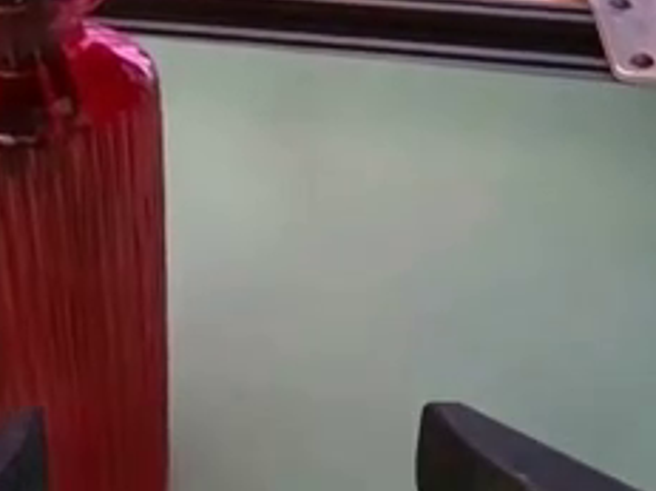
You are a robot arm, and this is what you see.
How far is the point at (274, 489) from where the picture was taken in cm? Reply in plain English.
Somewhere near 23.0 cm.

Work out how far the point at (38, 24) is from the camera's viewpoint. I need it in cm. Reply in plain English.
14.6 cm from the camera.

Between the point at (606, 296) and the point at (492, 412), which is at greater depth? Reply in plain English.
The point at (606, 296).

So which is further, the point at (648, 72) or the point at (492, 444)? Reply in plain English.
Probably the point at (648, 72).

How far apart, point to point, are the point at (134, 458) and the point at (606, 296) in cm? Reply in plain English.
16.2 cm

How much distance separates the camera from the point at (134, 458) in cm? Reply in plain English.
Roughly 20.1 cm from the viewpoint.

